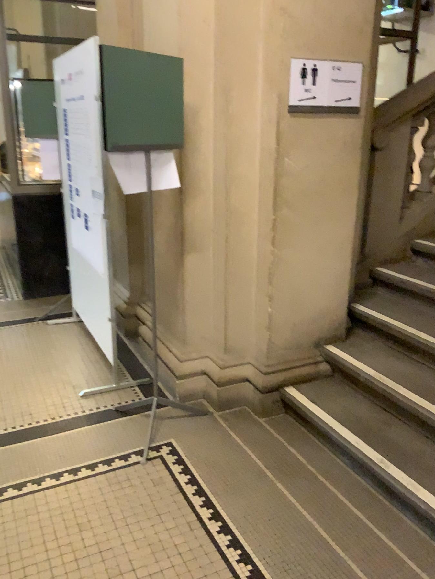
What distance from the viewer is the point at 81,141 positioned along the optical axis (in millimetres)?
3292

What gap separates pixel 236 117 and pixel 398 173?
1.42m

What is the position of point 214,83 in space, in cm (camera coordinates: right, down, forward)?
(-1, -101, 255)

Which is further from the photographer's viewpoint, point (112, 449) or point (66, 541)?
point (112, 449)

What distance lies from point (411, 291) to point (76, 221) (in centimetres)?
228

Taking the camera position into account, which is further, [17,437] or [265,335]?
[265,335]

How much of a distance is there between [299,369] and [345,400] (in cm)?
33

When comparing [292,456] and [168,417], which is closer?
[292,456]

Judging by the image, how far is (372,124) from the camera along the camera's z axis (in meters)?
3.23

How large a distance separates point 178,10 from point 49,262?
2.79 metres

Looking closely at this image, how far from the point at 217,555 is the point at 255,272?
1430mm

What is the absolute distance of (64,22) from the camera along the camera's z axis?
163 inches

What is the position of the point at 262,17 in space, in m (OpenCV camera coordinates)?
(0.21, -1.27, 2.41)

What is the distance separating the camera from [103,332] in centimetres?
316

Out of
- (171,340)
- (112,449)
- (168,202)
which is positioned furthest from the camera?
(171,340)

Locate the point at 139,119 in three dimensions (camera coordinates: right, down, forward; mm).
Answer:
(-339, -737, 2246)

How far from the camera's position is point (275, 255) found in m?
2.71

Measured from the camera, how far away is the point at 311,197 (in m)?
2.69

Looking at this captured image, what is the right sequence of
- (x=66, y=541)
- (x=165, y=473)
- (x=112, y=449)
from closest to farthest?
(x=66, y=541)
(x=165, y=473)
(x=112, y=449)

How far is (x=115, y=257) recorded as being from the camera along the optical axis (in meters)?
2.83

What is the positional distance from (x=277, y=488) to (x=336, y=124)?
177cm

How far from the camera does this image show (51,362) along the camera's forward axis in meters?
3.45

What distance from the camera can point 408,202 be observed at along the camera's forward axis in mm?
3572
